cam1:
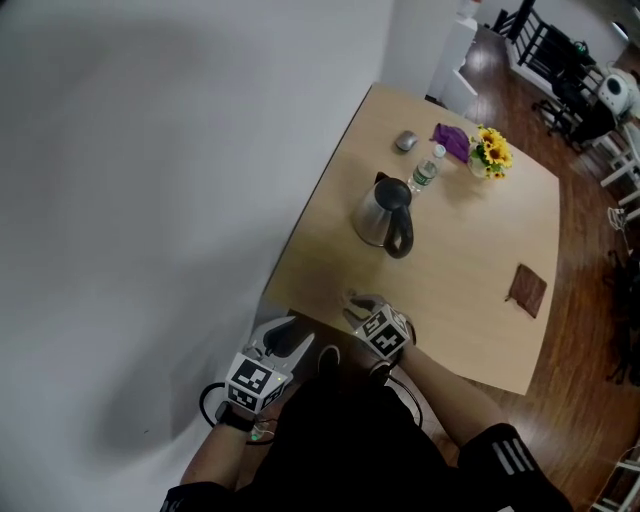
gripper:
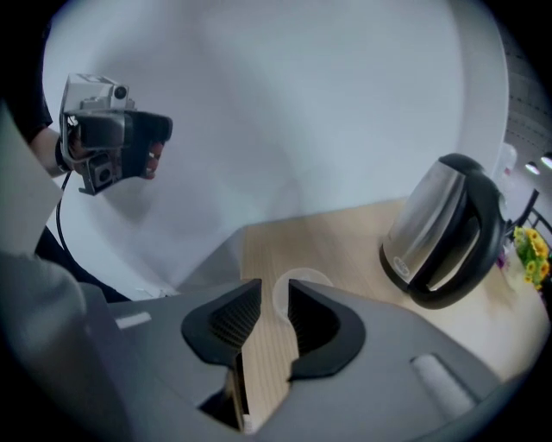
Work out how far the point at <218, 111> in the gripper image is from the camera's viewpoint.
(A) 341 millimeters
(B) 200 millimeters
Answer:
(B) 200 millimeters
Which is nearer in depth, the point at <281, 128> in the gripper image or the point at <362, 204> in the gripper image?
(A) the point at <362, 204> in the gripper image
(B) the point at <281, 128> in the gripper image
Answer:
(B) the point at <281, 128> in the gripper image
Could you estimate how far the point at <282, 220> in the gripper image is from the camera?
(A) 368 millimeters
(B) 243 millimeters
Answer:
(A) 368 millimeters
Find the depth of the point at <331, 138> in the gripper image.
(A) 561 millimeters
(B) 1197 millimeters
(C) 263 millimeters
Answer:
(C) 263 millimeters
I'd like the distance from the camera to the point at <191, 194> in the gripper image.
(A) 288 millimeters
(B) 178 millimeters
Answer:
(A) 288 millimeters
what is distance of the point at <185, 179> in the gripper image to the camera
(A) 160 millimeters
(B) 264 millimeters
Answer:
(B) 264 millimeters
